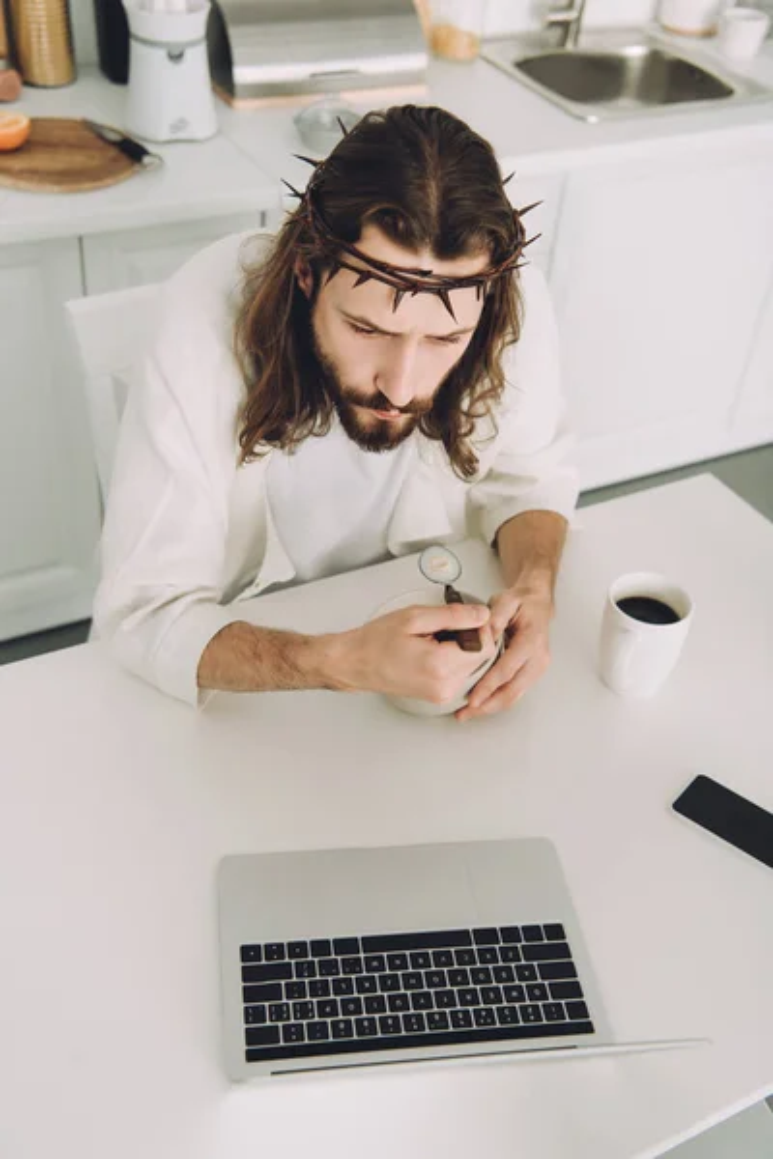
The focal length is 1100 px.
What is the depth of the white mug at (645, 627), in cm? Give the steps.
Edge pixels: (644, 572), (644, 698)
True size parallel to the image plane ≈ 13.3 cm
Size in pixels = 698 - 572 = 126 px
Depth = focal length × true size / size in pixels = 1100 × 13.3 / 126 = 116.1 cm
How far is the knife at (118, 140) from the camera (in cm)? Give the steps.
Edge pixels: (87, 119), (154, 165)
True size parallel to the image plane ≈ 13.9 cm
Size in pixels = √((154 - 87)² + (165 - 119)²) = 81 px
Depth = focal length × true size / size in pixels = 1100 × 13.9 / 81 = 188.8 cm
